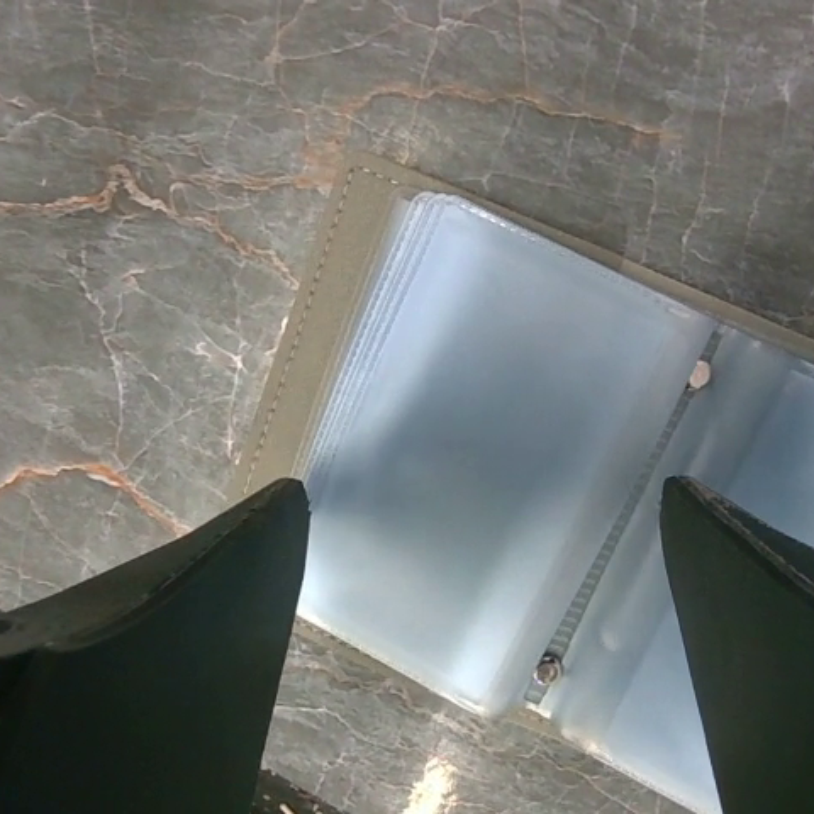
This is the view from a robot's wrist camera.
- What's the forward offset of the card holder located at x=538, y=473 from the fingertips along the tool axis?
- 0.8 centimetres
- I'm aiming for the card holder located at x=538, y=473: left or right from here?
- right
